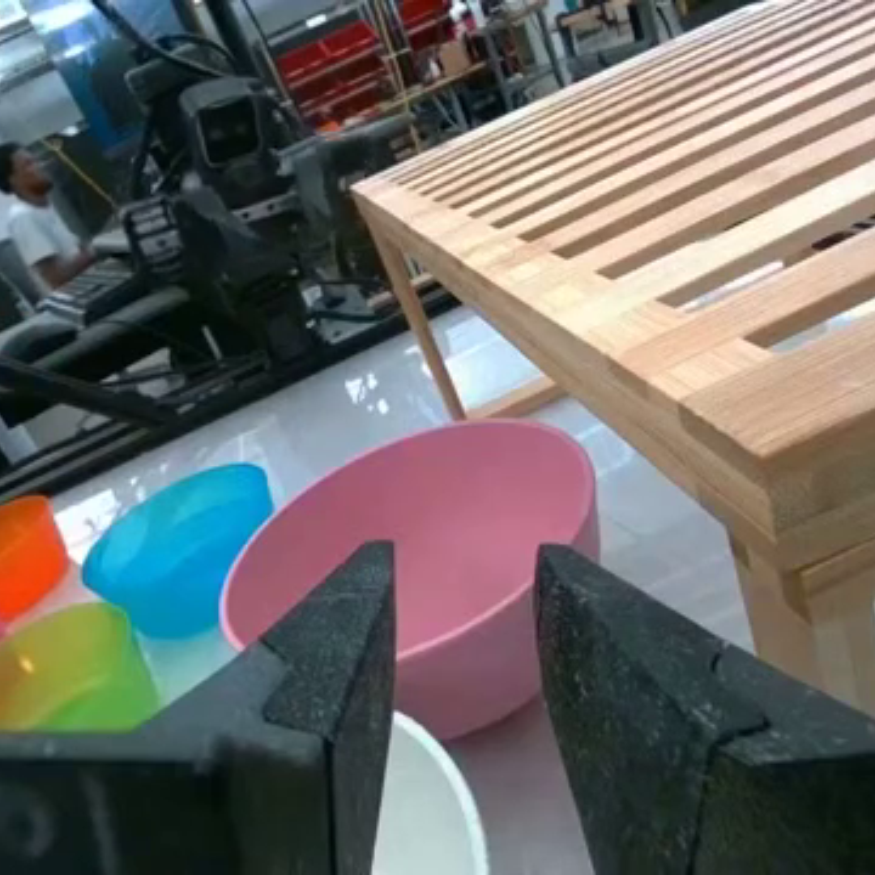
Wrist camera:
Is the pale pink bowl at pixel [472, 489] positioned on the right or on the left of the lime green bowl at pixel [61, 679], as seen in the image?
right

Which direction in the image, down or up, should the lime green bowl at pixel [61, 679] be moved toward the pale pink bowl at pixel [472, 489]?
up

